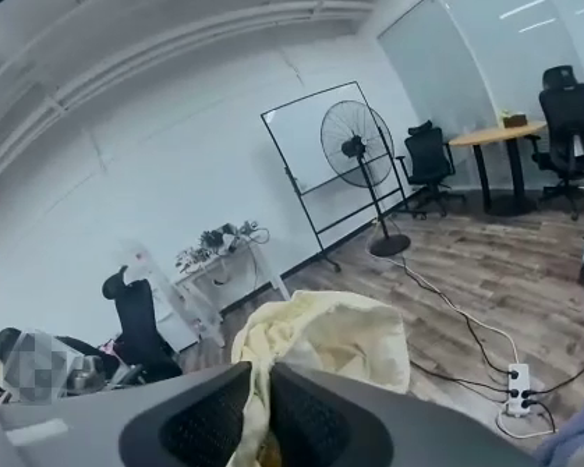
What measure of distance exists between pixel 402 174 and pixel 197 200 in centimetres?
260.9

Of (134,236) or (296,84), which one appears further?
(296,84)

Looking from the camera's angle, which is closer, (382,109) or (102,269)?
(102,269)

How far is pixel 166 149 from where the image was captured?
1.876m

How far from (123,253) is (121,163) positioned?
925 mm

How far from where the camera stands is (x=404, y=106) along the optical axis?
2611mm

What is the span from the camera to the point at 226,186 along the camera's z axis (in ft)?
6.938

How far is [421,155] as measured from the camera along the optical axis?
8.103 feet

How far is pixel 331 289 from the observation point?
71.73 inches

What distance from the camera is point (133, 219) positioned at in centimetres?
178.9

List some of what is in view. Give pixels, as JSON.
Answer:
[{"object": "yellow cloth", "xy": [332, 331]}]

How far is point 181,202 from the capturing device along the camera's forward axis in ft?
6.438

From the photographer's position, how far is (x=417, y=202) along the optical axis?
2716 millimetres

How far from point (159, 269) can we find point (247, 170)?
1392 mm

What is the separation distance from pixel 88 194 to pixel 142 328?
67.07 inches

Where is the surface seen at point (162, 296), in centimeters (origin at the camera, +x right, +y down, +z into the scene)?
(-125.2, 58.9, 173.9)

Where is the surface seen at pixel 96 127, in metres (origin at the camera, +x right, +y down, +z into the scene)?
(-2.004, -1.215, 1.590)

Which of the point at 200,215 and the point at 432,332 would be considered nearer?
the point at 432,332
